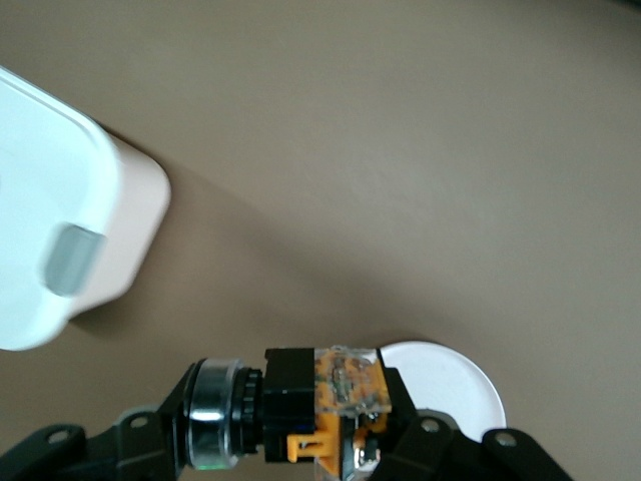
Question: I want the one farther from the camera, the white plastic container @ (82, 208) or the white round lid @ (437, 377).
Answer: The white round lid

